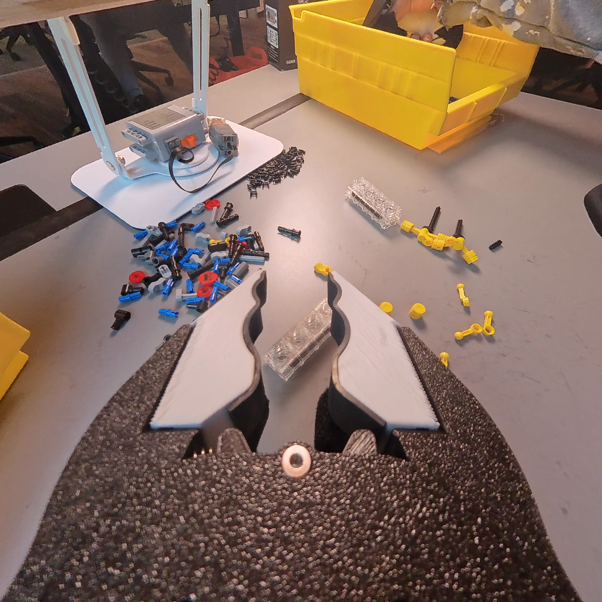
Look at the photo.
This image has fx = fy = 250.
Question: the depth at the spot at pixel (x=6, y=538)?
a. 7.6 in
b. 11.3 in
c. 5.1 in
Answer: c

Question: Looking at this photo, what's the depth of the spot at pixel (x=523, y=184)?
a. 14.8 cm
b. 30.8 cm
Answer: b

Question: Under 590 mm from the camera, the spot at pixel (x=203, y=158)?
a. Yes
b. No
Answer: a

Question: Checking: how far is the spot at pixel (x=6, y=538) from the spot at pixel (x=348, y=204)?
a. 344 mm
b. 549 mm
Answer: a

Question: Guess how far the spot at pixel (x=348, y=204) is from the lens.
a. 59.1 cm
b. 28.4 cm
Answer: b

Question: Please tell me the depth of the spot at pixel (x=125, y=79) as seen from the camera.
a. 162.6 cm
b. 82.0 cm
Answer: a

